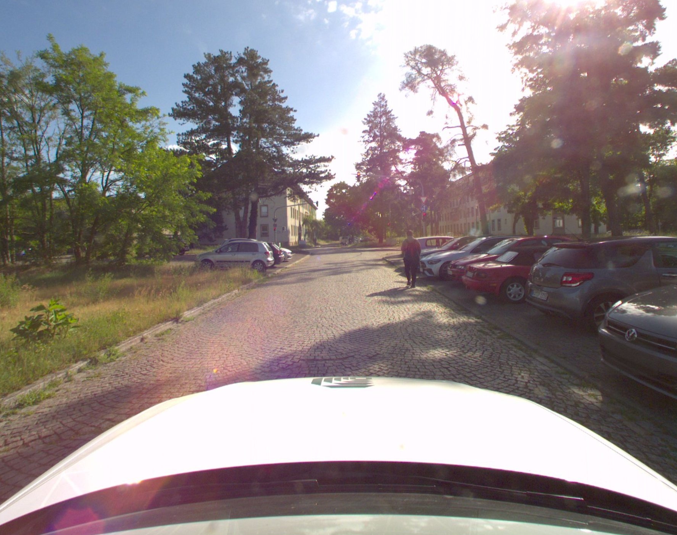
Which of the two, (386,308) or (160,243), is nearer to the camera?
(386,308)

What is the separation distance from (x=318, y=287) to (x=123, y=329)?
5.93m

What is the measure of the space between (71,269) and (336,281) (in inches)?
425

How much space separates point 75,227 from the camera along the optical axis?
17154 mm

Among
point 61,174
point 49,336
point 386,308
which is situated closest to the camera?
point 49,336

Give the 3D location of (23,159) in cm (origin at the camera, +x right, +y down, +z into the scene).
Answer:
(-1252, -425, 1438)

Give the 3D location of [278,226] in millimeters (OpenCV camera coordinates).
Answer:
(-10871, -7326, 66342)

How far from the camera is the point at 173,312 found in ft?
25.6

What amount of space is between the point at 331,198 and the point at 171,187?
58995mm

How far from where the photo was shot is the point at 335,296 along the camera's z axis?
9599 millimetres

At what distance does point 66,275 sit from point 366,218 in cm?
4810

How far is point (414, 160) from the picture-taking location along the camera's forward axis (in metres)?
55.3

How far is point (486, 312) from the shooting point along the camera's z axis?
7.60 metres

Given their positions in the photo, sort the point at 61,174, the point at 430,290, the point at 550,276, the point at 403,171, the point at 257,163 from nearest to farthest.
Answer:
the point at 550,276 < the point at 430,290 < the point at 61,174 < the point at 257,163 < the point at 403,171

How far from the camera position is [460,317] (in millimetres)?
7325

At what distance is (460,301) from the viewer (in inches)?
346

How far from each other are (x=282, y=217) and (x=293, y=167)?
28.0m

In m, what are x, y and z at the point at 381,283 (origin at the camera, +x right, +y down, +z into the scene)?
(1.40, 0.49, 12.18)

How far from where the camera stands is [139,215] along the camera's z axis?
15191mm

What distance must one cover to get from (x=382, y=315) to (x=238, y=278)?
715 centimetres

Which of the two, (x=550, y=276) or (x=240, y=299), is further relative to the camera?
(x=240, y=299)

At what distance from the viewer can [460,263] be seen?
11.0 m

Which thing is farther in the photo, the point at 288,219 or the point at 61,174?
the point at 288,219
